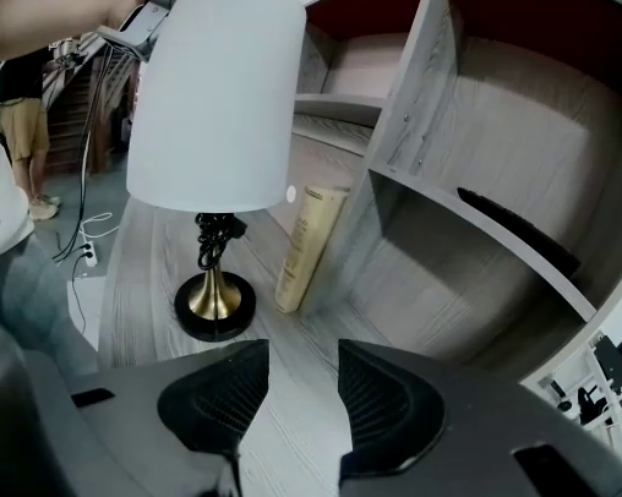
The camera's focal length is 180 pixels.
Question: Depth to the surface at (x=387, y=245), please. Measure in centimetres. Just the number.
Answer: 33.3

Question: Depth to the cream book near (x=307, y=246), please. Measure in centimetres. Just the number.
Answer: 26.2

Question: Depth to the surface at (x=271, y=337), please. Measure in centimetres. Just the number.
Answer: 28.6

